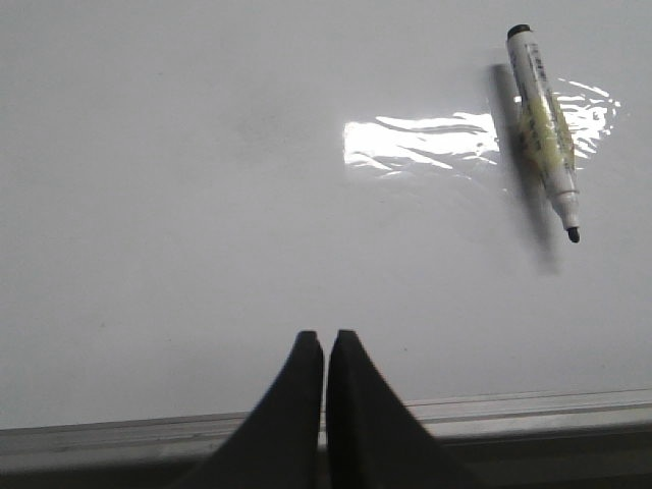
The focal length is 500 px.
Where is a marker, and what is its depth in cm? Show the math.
Pixel: (546, 138)
Edges: (526, 25), (560, 217)
Span in the image = √((560 − 526)² + (217 − 25)²) = 195 px
Real span ≈ 11.2 cm
Distance = focal length × real span ÷ span in the image = 500 × 11.2 ÷ 195 = 28.7 cm
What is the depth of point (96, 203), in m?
0.267
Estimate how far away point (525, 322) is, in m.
0.256
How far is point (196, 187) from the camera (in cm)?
27.3
